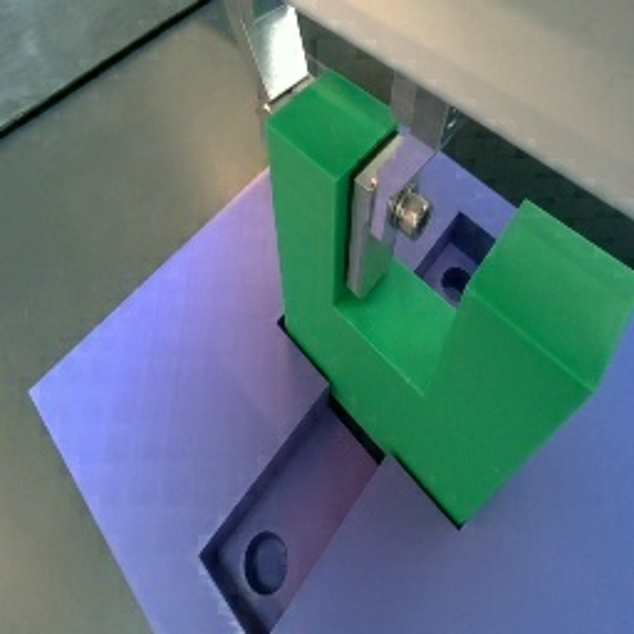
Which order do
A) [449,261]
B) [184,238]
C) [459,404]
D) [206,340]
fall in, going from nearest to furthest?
[459,404] → [206,340] → [449,261] → [184,238]

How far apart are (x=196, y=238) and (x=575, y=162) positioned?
181 millimetres

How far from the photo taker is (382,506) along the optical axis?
15.4 cm

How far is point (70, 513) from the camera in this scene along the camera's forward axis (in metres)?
0.205

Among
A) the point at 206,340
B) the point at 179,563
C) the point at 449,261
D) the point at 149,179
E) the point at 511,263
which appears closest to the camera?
the point at 511,263

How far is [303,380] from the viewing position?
17.7cm

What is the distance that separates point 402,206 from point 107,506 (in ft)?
0.467

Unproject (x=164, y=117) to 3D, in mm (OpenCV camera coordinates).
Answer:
(-126, -129, 333)

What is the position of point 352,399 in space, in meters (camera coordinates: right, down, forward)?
(0.019, 0.028, 0.170)

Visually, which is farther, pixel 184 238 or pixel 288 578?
pixel 184 238

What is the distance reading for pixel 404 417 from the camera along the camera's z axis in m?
0.145

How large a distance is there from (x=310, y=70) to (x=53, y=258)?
234 millimetres

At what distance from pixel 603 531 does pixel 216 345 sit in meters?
0.170

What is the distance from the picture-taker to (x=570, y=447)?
16.2cm

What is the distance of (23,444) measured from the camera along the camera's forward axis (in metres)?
0.220

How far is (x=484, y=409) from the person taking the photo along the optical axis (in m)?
0.110

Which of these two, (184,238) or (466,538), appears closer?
(466,538)

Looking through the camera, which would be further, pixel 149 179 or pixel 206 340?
pixel 149 179

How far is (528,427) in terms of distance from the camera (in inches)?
3.96

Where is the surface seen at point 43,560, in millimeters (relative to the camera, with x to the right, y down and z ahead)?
(-137, 94, 196)

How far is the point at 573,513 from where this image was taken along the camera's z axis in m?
0.152

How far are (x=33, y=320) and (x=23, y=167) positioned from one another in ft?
0.394

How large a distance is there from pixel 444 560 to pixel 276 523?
0.232 ft
